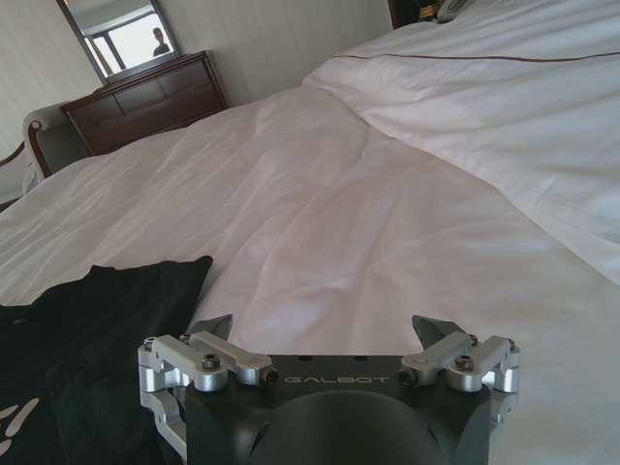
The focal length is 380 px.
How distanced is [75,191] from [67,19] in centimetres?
260.8

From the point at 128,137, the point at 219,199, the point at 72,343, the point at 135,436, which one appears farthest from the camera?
the point at 128,137

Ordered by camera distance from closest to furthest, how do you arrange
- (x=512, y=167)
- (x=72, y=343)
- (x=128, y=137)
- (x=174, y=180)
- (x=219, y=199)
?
(x=512, y=167)
(x=72, y=343)
(x=219, y=199)
(x=174, y=180)
(x=128, y=137)

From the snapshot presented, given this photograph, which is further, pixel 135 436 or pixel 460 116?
pixel 460 116

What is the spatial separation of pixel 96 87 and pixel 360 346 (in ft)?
12.109

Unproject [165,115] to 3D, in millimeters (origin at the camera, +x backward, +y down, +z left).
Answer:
(-2925, -934, 1089)

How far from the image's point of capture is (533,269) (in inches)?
11.46

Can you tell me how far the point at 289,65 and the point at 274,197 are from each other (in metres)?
3.129

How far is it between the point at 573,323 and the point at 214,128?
118.2 cm

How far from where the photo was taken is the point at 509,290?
11.05 inches

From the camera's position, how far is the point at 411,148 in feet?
1.848

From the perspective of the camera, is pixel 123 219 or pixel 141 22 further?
pixel 141 22

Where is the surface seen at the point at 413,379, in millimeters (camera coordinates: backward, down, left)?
(-121, 46, -34)

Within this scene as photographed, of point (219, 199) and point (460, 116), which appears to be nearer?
point (460, 116)

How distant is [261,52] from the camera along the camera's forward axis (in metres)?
3.272

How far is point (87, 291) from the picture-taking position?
1.588 ft

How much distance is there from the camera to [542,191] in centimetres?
31.1

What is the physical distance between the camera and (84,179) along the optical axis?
1.247m

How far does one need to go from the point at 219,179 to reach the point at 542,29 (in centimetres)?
56.1

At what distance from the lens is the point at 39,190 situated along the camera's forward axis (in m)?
1.290

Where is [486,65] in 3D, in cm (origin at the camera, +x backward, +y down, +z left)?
(-53.8, -24.5, -25.9)

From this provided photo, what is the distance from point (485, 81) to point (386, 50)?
0.488 m

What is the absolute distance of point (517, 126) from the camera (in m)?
0.382
